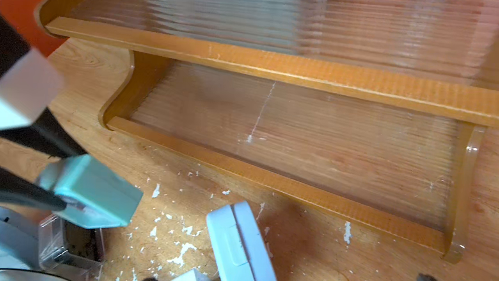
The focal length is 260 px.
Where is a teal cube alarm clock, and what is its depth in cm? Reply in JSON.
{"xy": [101, 199], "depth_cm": 21.0}
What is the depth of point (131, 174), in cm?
38.1
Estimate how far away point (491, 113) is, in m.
0.151
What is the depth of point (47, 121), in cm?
19.4
